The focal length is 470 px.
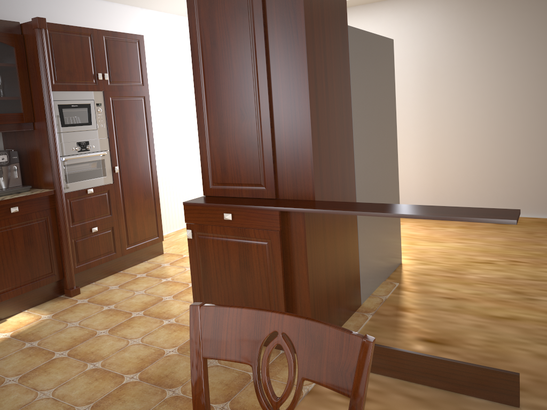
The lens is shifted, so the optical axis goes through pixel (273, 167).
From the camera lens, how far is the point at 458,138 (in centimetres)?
522

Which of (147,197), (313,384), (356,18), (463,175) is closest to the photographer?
(313,384)

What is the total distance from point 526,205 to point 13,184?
15.8 feet

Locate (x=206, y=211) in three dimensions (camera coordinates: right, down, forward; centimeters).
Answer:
(-37, 24, 259)

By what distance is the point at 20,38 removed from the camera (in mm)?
3382

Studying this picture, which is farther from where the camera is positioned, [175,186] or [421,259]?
[175,186]

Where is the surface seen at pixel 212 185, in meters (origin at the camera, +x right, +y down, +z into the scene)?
(-0.36, 0.11, 2.77)

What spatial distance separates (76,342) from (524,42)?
4783 millimetres

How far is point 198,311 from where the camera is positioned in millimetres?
836

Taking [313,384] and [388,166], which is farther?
[388,166]

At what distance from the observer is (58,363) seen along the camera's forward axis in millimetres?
2552

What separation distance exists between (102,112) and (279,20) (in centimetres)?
206

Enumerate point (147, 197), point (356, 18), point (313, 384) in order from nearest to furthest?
point (313, 384)
point (147, 197)
point (356, 18)

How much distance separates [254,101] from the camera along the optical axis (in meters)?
2.53

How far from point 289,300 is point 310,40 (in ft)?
4.41

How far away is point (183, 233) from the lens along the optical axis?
5.25 metres

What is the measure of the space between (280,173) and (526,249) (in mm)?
2557

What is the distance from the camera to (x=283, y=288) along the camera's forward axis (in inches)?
94.7

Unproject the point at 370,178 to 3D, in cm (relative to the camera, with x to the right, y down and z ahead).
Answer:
(65, 8, 316)

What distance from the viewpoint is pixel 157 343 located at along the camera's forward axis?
8.85ft

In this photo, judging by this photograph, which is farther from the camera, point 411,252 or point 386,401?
point 411,252

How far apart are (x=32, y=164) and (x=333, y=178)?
2.34m

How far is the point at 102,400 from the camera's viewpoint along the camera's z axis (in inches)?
86.0
